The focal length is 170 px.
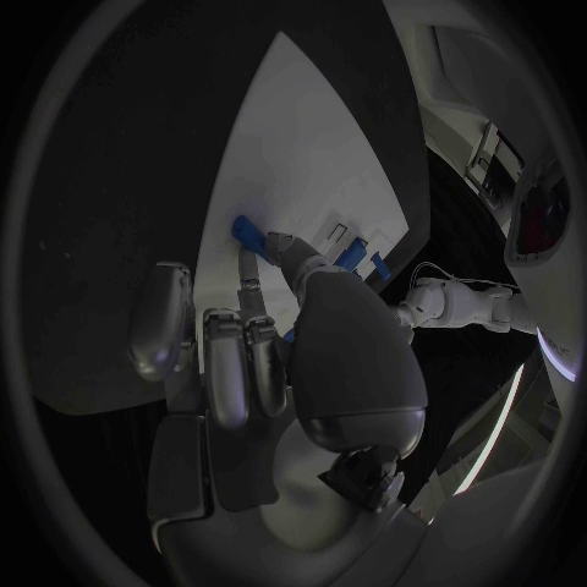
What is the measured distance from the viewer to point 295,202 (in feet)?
0.429

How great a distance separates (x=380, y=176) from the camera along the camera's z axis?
6.07 inches

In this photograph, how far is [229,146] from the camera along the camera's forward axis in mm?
77

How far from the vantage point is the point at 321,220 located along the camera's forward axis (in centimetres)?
16.2

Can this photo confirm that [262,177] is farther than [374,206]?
No

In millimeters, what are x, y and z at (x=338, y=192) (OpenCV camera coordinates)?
(47, -78, 144)

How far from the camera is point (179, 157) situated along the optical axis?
67 mm

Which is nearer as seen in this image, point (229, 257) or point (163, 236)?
point (163, 236)

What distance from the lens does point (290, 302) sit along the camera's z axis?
24.0 cm

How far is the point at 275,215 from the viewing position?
5.16 inches

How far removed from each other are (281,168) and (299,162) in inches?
0.55

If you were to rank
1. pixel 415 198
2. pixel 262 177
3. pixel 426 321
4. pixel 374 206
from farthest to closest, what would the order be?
pixel 426 321 > pixel 415 198 > pixel 374 206 > pixel 262 177

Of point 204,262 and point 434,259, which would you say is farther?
point 434,259

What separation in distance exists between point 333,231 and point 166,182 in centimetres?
14.9

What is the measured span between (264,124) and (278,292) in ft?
0.518

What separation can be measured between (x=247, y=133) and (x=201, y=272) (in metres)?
0.094

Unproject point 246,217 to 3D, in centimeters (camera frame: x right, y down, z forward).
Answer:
(-3.3, -4.6, 11.7)

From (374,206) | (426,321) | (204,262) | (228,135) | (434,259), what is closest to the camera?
(228,135)

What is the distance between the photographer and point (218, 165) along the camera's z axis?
83 millimetres

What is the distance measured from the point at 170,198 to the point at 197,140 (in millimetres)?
33

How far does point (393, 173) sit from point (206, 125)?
20.4cm

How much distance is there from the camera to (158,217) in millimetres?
81

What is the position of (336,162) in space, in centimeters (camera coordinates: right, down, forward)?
(4.0, -8.8, 11.9)
